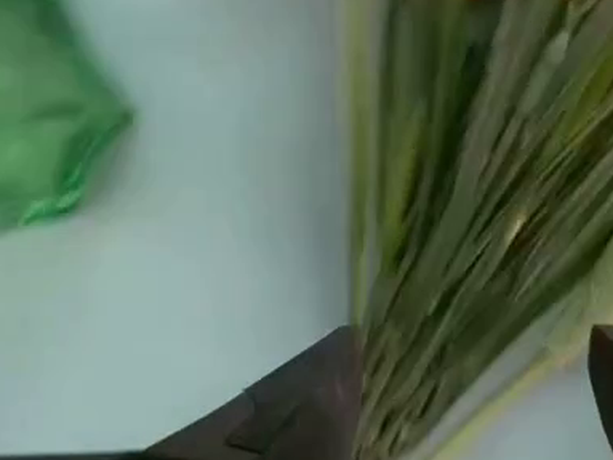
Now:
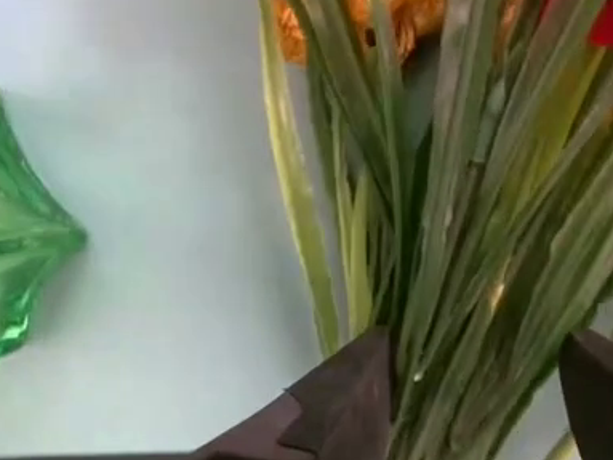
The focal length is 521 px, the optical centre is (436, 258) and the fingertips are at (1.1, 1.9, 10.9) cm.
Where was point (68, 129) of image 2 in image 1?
[125, 9]
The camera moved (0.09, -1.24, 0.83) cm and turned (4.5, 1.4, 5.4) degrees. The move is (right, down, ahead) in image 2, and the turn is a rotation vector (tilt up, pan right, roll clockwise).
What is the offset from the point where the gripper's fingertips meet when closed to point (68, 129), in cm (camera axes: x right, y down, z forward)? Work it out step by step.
In image 1: (125, 9)
Lens distortion: small
Corrected for the turn = (125, 9) rotated by (-4.5, -1.4, -5.4) degrees = (98, 84)
Shift in y = 84 − 129 = -45 px
Pixels from centre = 84 − 258 = -174 px
Depth = (focal length × move down − pixels from centre × move ahead) ÷ shift = (521 × (-1.24) − (-174) × 0.83) ÷ (-45) = (-646.04 − (-144.42)) ÷ (-45) = -501.62 ÷ (-45) = 11.1 cm
Right of the camera = (x − centre x) × depth ÷ focal length = (68 − 436) × 11.1 ÷ 521 = -7.8 cm
Down from the camera = (y − centre y) × depth ÷ focal length = (129 − 258) × 11.1 ÷ 521 = -2.7 cm
Offset = (right, down, depth) − fingertips = (-7.8, -2.7, 11.1) − (1.1, 1.9, 10.9) = (-8.9, -4.6, 0.2) cm
Between the fingers? no
